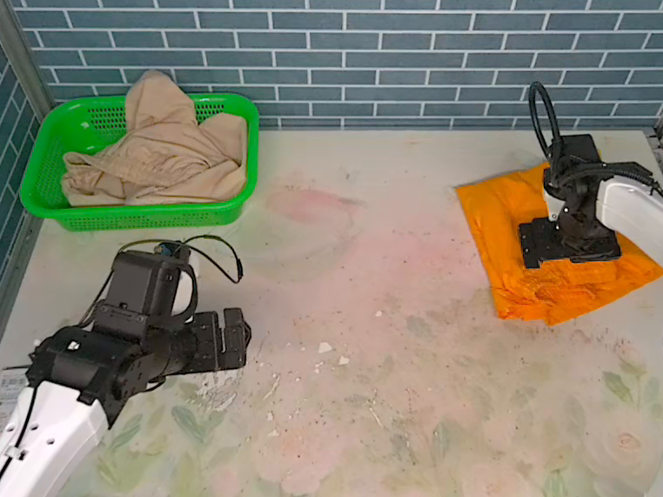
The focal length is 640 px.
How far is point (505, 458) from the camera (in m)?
0.852
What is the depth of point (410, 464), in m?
0.848
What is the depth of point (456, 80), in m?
1.202
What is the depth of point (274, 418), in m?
0.889
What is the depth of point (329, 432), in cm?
87.4
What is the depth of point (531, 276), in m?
0.984
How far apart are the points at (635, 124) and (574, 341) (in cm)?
54.2
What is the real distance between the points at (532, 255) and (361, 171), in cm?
37.3
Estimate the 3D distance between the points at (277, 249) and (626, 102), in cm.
73.1
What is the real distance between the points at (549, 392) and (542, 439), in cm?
7.1
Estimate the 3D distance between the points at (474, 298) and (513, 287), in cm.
6.3
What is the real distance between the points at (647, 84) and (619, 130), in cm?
11.2
